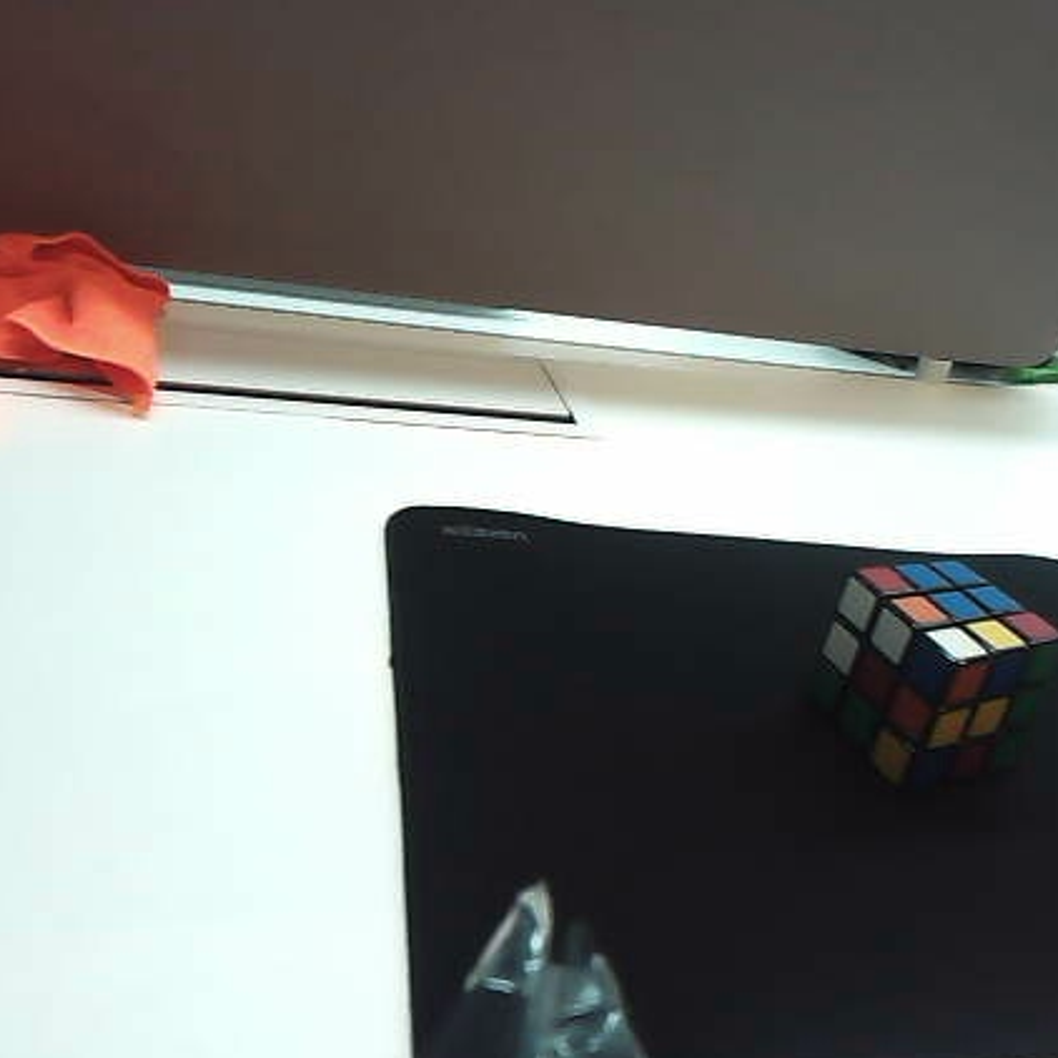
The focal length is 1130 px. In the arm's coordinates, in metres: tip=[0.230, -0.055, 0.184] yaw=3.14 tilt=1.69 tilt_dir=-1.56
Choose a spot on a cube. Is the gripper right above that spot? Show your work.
Cube: at (938, 668)
Going straight down, the gripper lands: below the picture
Gap right in the picture ~ 0.120 m
Gap up in the picture ~ 0.258 m
Picture right, in the arm's axes = (cos(yaw), sin(yaw)) = (cos(3.14), sin(3.14)) = (-1.000, 0.002)
Picture up, in the arm's axes = (-sin(yaw), cos(yaw)) = (-0.002, -1.000)
Move = gap right * picture right + gap up * picture up = 0.120 * (-1.000, 0.002) + 0.258 * (-0.002, -1.000) = (-0.121, -0.258) m
Goal = tip + move = (0.230, -0.055) + (-0.121, -0.258) = (0.109, -0.313) m
Distance to move = sqrt((-0.121)**2 + (-0.258)**2) = 0.285 m
Lined up (within 0.02 m)? 0.285 >= 0.02, so no
